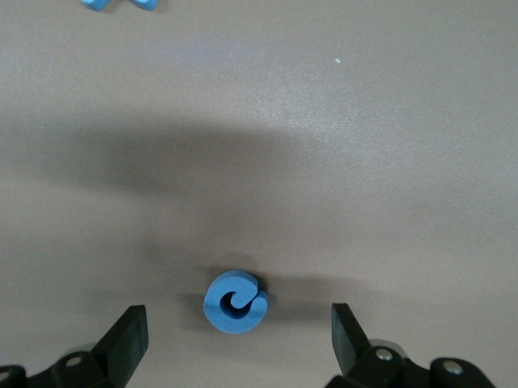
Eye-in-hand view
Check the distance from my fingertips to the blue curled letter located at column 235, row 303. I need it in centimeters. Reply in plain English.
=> From the end effector fingertips to the blue curled letter located at column 235, row 303 it is 0.7 centimeters.
